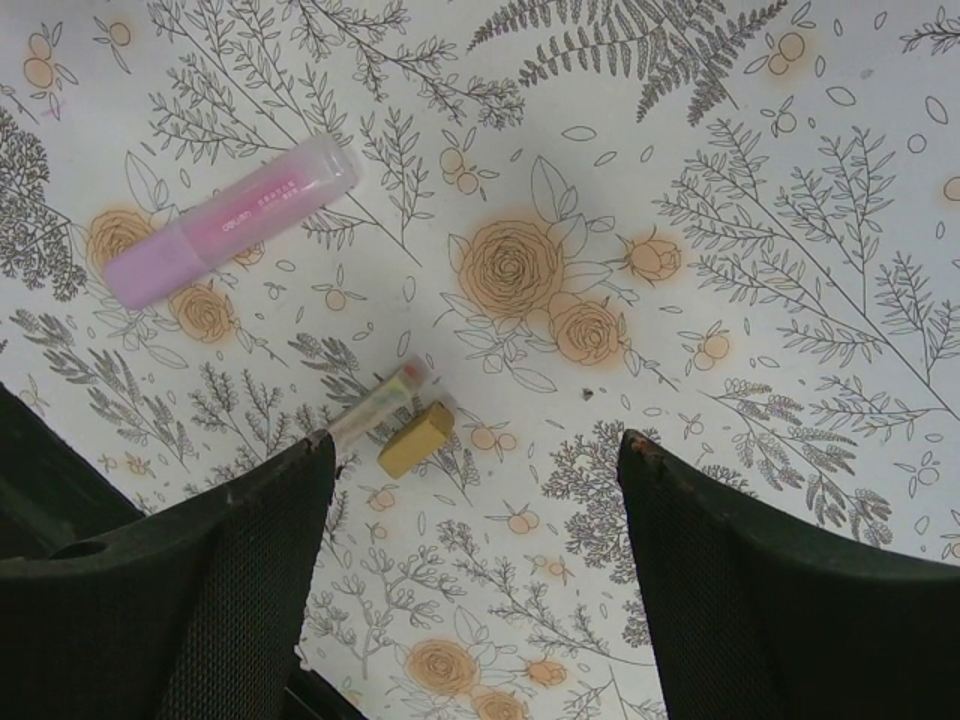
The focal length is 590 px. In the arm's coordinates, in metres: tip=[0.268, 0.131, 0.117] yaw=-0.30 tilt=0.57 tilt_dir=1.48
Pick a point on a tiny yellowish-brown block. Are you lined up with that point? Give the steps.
Tiny yellowish-brown block: pixel (428, 431)
Where the gripper would land: (512, 334)
Offset right in the picture: about -0.033 m
Offset up in the picture: about -0.038 m
Picture right, in the arm's axes = (cos(yaw), sin(yaw)) = (cos(-0.30), sin(-0.30)) = (0.955, -0.296)
Picture up, in the arm's axes = (-sin(yaw), cos(yaw)) = (0.296, 0.955)
Move = offset right * picture right + offset up * picture up = -0.033 * (0.955, -0.296) + (-0.038) * (0.296, 0.955) = (-0.043, -0.027) m
Target = tip + move = (0.268, 0.131) + (-0.043, -0.027) = (0.225, 0.104) m
Length of the move = sqrt((-0.043)^2 + (-0.027)^2) = 0.051 m
Lined up (within 0.02 m)? 0.051 >= 0.02, so no
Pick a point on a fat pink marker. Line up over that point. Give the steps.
Fat pink marker: pixel (311, 173)
Where the gripper would land: (512, 334)
Offset right in the picture: about -0.077 m
Offset up in the picture: about 0.065 m
Picture right, in the arm's axes = (cos(yaw), sin(yaw)) = (cos(-0.30), sin(-0.30)) = (0.955, -0.296)
Picture up, in the arm's axes = (-sin(yaw), cos(yaw)) = (0.296, 0.955)
Move = offset right * picture right + offset up * picture up = -0.077 * (0.955, -0.296) + 0.065 * (0.296, 0.955) = (-0.054, 0.085) m
Target = tip + move = (0.268, 0.131) + (-0.054, 0.085) = (0.214, 0.216) m
Length of the move = sqrt((-0.054)^2 + 0.085^2) = 0.101 m
Lined up to begin with (within 0.02 m)? 0.101 >= 0.02, so no
